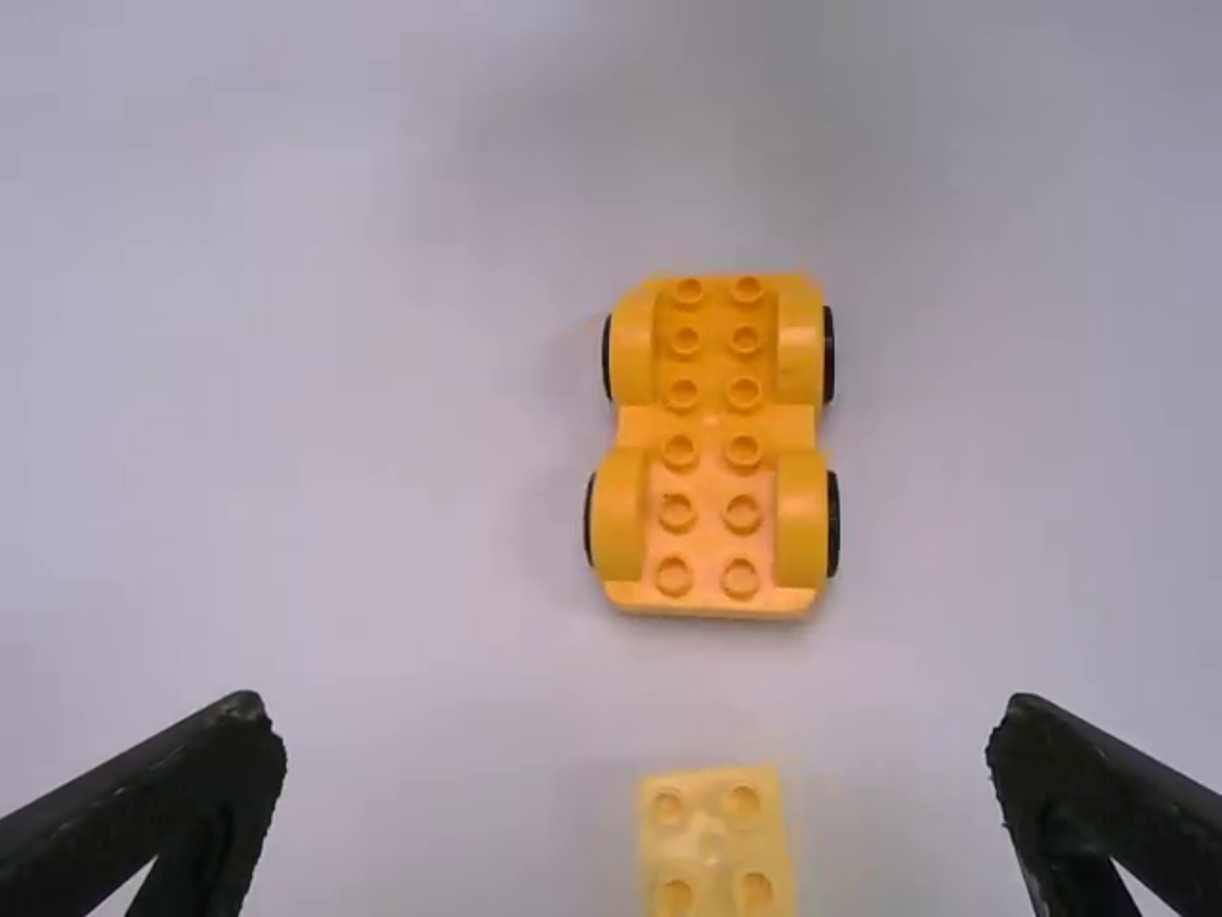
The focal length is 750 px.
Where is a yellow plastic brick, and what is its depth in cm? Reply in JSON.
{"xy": [715, 858], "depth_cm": 15.4}
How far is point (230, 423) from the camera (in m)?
0.245
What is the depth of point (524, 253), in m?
0.251
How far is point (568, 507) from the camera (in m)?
0.212
